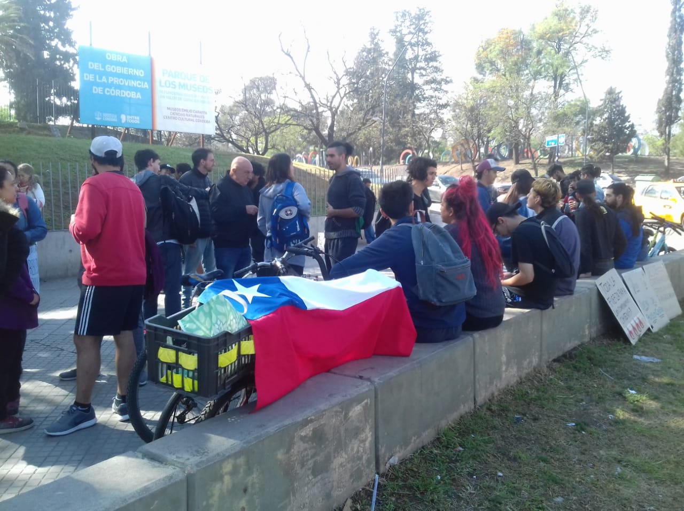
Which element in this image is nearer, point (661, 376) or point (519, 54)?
point (661, 376)

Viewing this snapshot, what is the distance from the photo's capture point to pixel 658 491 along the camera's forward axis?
3.29m

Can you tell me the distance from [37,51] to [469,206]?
44.1m

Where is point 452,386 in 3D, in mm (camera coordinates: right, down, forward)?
(715, 851, 3848)

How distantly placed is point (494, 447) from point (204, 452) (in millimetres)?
2044

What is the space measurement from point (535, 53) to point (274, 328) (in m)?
63.5

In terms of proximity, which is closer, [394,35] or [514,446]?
[514,446]

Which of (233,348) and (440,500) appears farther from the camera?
(440,500)

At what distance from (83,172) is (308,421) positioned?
11087 mm

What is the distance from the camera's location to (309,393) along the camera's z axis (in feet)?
9.87

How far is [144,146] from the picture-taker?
64.0 feet

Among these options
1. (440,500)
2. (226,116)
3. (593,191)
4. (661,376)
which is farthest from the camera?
(226,116)

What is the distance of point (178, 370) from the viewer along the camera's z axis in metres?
2.62

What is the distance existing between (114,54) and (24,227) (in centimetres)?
1557

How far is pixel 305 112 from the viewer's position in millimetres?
27953

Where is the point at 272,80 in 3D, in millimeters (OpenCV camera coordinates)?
(-3801, -9612, 32594)

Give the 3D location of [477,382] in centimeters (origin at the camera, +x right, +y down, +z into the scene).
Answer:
(95, 88, 414)

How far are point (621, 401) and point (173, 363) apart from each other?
3558mm

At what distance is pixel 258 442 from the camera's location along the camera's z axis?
2.48 metres

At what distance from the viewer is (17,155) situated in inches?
611

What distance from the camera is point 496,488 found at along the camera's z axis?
323 centimetres

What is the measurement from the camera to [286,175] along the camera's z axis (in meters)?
5.90

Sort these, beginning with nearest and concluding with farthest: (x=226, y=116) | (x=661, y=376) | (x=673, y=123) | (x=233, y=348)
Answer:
1. (x=233, y=348)
2. (x=661, y=376)
3. (x=226, y=116)
4. (x=673, y=123)
